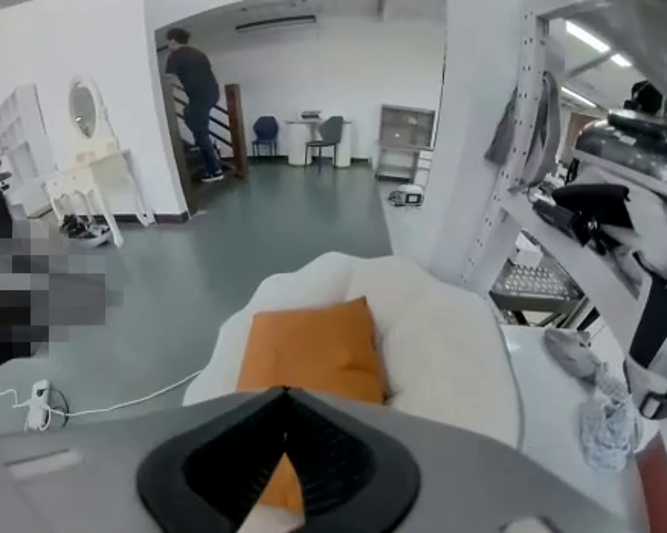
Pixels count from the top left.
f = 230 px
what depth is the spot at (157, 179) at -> roughly 1.552 metres
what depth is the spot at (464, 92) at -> roughly 0.465 metres
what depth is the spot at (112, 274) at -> roughly 1.172 metres
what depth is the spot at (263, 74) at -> roughly 2.925 metres
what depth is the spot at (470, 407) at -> roughly 0.346 metres
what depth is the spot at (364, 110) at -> roughly 3.294 metres
